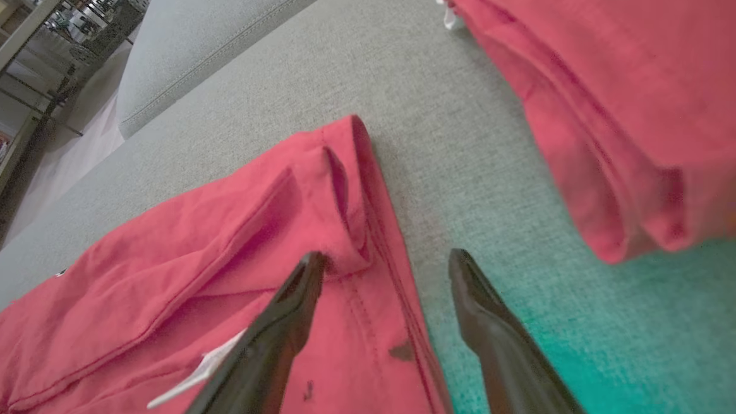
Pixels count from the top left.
In camera coordinates, the surface at (72, 96) has a depth of 7 ft.
Measured from the camera, the surface at (107, 137) is 5 ft away.
Taking depth into account, the surface at (107, 137) and the surface at (186, 395) are 6 ft apart.
